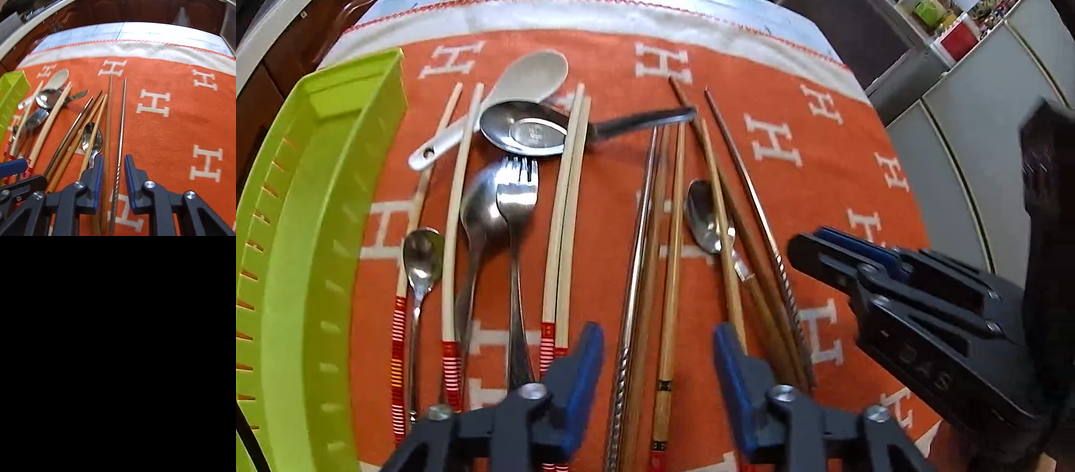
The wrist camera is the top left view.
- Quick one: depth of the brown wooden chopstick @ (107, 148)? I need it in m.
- 0.166 m.
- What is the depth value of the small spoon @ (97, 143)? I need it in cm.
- 17.0 cm.
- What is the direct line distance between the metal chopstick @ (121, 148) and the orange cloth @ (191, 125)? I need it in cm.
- 9.9 cm.
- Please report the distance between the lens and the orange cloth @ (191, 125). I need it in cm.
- 16.4 cm.
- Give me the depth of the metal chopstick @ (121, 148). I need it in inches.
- 6.5 in.
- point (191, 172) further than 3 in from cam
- Yes.
